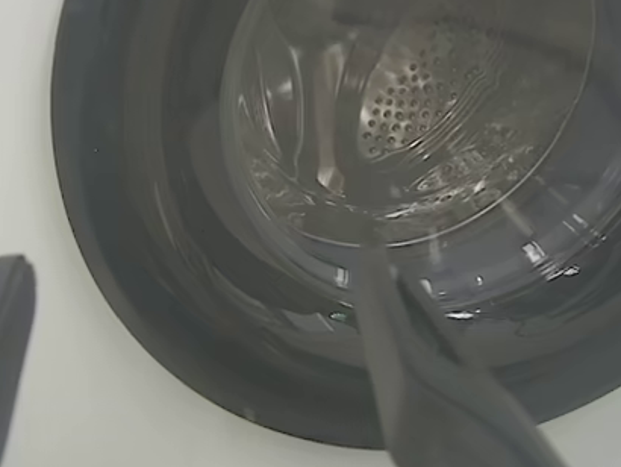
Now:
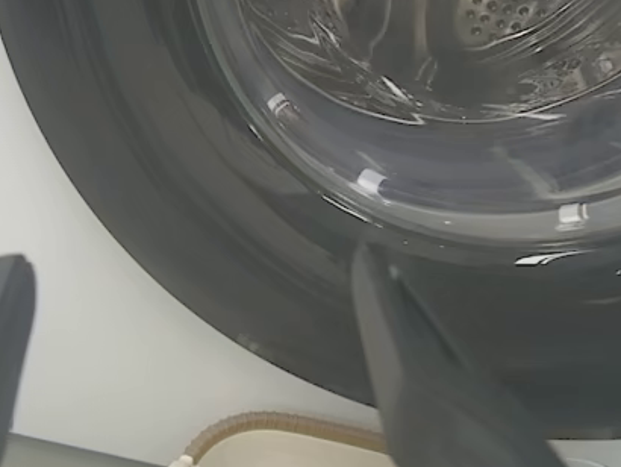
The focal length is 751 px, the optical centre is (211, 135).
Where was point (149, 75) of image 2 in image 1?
[198, 239]
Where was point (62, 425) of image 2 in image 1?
out of view
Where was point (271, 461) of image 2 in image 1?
out of view
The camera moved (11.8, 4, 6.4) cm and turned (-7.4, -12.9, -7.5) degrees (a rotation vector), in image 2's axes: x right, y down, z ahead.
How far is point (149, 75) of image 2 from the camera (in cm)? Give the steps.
Same point in image 1: (198, 239)
Lens distortion: small
With the camera's turn undone = (198, 239) rotated by (7.4, 12.9, 7.5) degrees = (361, 151)
Disparity in x = 361 - 149 = 212 px
Pixels from centre = 361 - 211 = 150 px
Depth = (focal length · move right - pixels from centre · move ahead) / disparity = (751 · 11.8 - 150 · 6.4) / 212 = (8861.8 - 960) / 212 = 7901.8 / 212 = 37.3 cm
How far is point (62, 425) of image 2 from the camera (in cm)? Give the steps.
Same point in image 1: out of view, so can't triangulate
Depth ≈ 55.6 cm
